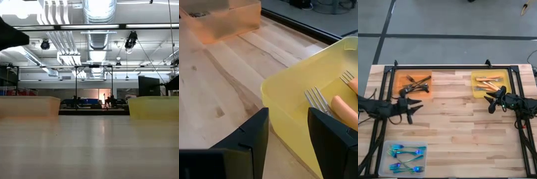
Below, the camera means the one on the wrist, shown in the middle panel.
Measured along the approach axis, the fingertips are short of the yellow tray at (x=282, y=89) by 89 millimeters.
